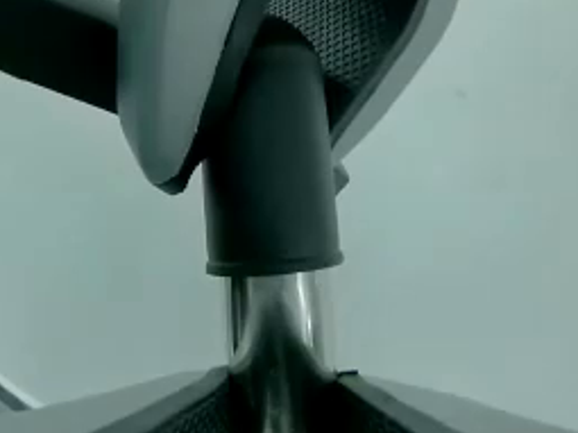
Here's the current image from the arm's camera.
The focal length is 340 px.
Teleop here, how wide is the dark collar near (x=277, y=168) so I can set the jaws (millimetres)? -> It measures about 40 mm.
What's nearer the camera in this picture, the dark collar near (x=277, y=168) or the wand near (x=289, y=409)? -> the wand
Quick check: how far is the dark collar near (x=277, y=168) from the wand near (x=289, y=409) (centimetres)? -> approx 6.7 cm
